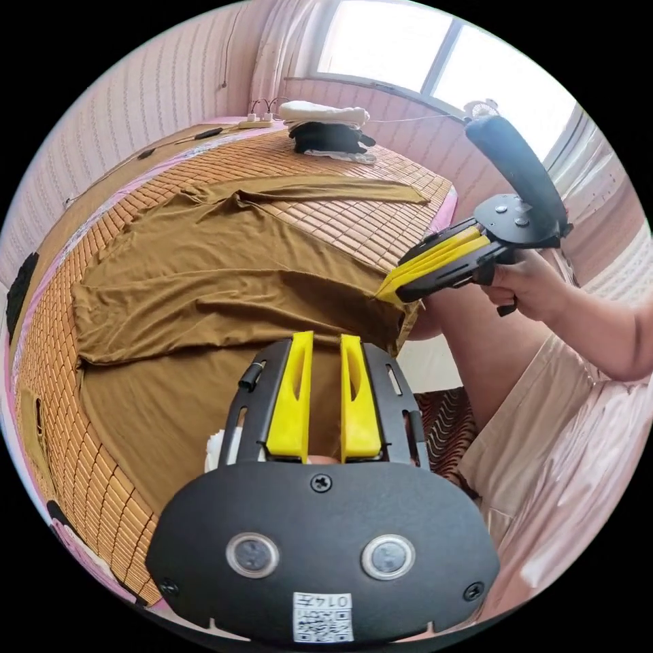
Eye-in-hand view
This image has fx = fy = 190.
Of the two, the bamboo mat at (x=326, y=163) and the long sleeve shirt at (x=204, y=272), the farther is the bamboo mat.
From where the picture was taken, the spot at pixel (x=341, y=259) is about 0.287 metres away.
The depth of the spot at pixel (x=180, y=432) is 0.161 metres.
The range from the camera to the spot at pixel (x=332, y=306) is 0.252 metres.
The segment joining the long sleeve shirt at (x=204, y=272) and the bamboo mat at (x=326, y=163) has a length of 0.515 metres.
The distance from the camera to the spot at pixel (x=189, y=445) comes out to 0.159 metres.
